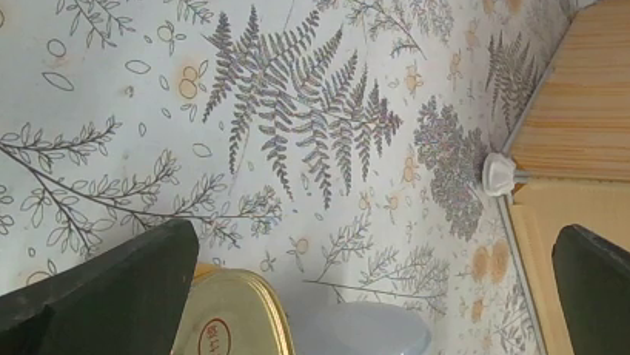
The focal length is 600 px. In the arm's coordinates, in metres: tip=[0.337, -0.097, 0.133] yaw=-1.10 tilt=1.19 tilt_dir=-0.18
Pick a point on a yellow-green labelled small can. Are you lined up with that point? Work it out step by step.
Yellow-green labelled small can: pixel (364, 352)
Going straight down, the gripper lands at: (90, 202)
Gap right in the image ≈ 0.093 m
Gap up in the image ≈ -0.072 m
Image right, in the arm's axes = (cos(yaw), sin(yaw)) = (cos(-1.10), sin(-1.10)) = (0.454, -0.891)
Image up, in the arm's axes = (-sin(yaw), cos(yaw)) = (0.891, 0.454)
Move = gap right · image right + gap up · image up = 0.093 · (0.454, -0.891) + (-0.072) · (0.891, 0.454) = (-0.022, -0.116) m
New position = tip + move = (0.337, -0.097) + (-0.022, -0.116) = (0.315, -0.213) m
Distance to move = √((-0.022)² + (-0.116)²) = 0.118 m
Lined up (within 0.02 m)? 0.118 ≥ 0.02, so no
